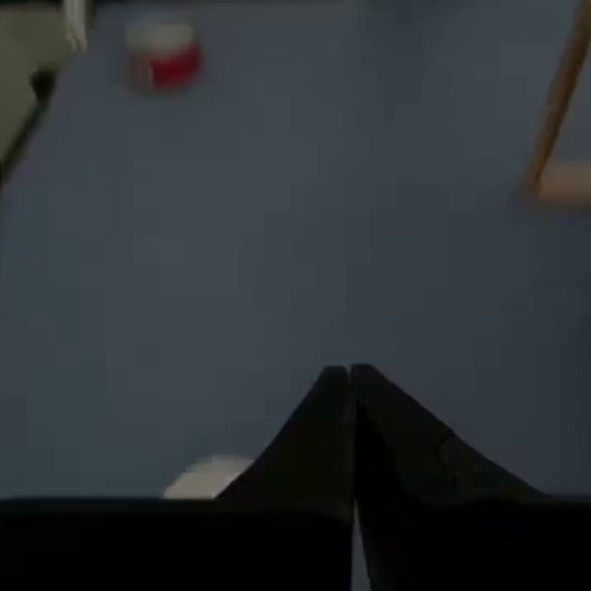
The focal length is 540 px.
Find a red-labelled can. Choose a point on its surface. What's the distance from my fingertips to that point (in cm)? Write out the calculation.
Where the fingertips would meet: pixel (346, 391), depth ≈ 10.9 cm
Red-labelled can: pixel (164, 50), depth ≈ 56.6 cm
Forward = object depth - fingertip depth = 56.6 - 10.9 = 45.7 cm
Right of the fingertips ≈ -14.8 cm
Down from the fingertips ≈ -28.4 cm
Straight-line distance = √(forward² + right² + down²) = √(45.7² + (-14.8)² + (-28.4)²) = 55.8 cm
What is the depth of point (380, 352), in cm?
37.7
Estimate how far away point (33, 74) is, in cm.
63.3
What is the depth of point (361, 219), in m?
0.446
